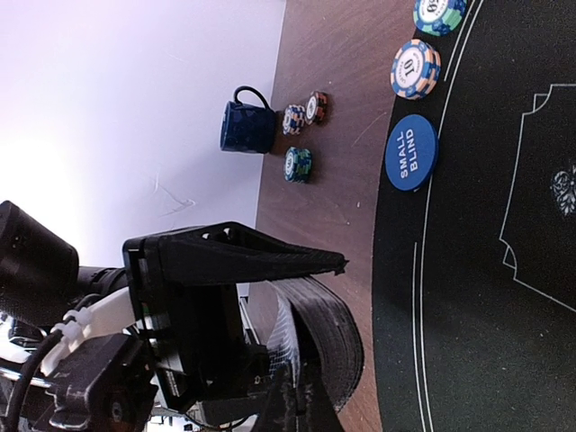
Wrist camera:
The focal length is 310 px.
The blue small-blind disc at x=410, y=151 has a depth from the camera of 17.7 centimeters.
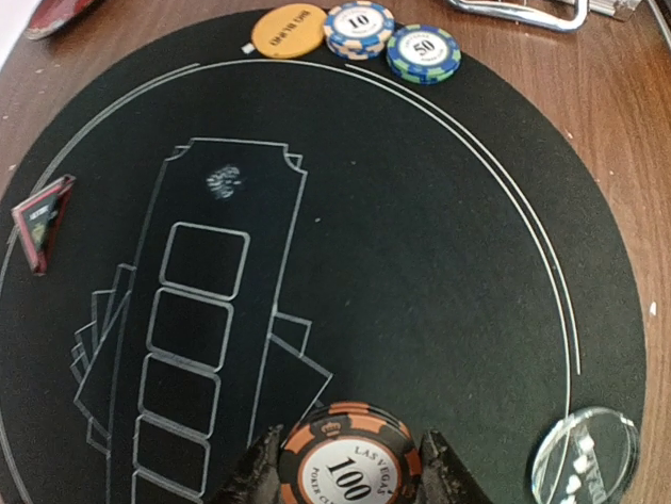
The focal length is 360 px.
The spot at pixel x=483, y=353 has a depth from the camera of 14.5 centimeters.
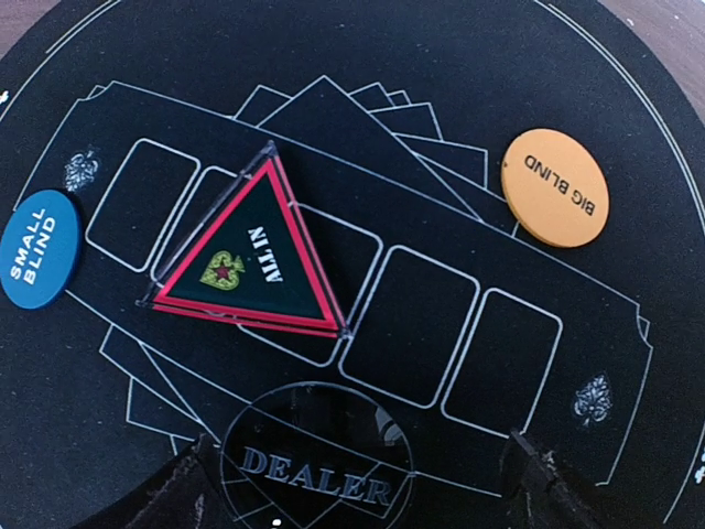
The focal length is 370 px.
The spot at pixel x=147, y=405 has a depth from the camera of 10.5 centimeters.
